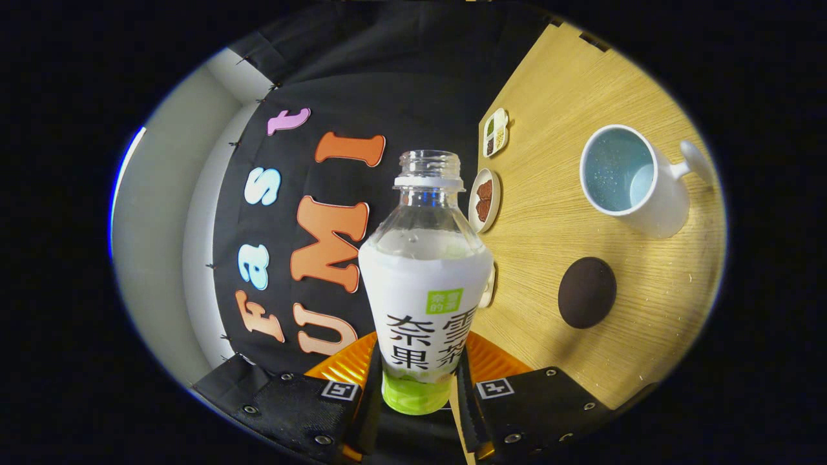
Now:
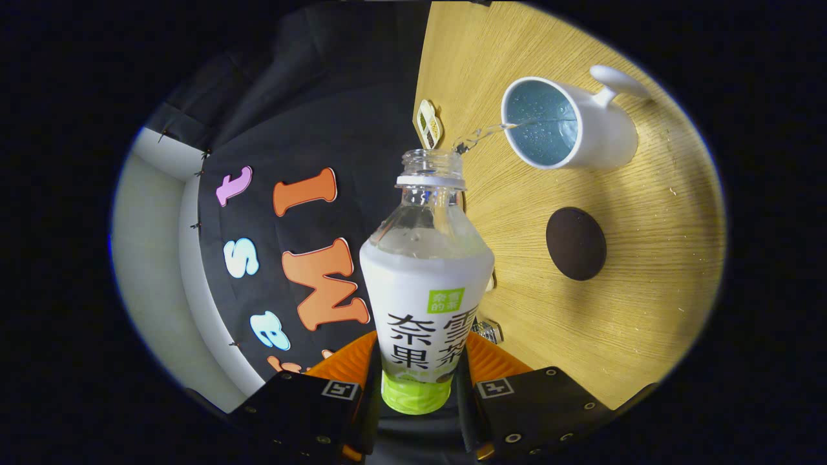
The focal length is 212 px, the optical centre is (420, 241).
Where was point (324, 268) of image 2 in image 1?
[336, 225]
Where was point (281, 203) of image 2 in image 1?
[323, 151]
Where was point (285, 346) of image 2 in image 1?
[261, 286]
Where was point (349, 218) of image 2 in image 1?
[381, 189]
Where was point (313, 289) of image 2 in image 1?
[316, 240]
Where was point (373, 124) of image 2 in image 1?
[445, 112]
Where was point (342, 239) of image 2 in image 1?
[366, 204]
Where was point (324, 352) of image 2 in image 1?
[296, 306]
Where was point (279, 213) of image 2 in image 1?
[318, 159]
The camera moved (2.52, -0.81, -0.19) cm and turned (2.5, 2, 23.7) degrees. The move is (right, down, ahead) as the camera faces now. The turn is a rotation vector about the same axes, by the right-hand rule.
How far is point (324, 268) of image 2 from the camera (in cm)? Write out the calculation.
Same point in image 1: (336, 225)
Lens distortion: small
With the camera's turn undone = (336, 225) rotated by (-2.5, -2, -23.7) degrees = (330, 271)
Shift in x = 330 − 324 = 6 px, too small to triangulate
Estimated depth ≈ 65.2 cm
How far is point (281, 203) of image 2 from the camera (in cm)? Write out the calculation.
Same point in image 1: (323, 151)
Lens distortion: too large to triangulate
Estimated depth ≈ 66.7 cm
